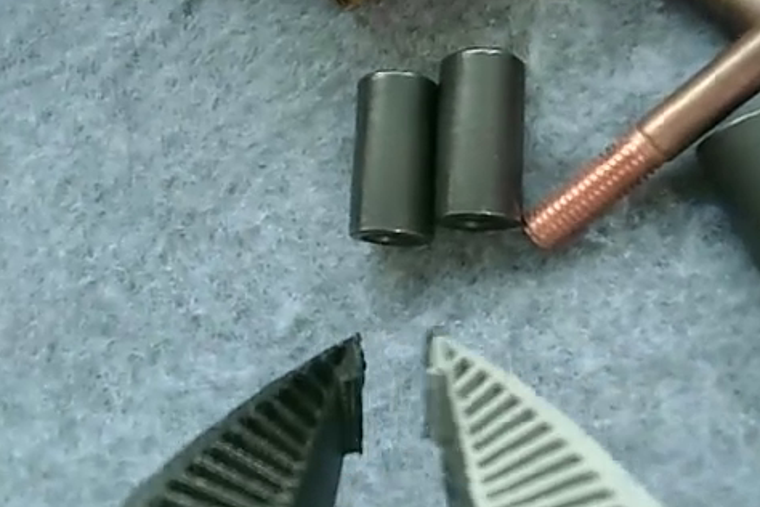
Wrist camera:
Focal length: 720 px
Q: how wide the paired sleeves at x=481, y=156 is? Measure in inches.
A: about 1.4 in
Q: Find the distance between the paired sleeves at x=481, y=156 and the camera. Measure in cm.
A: about 14.1 cm
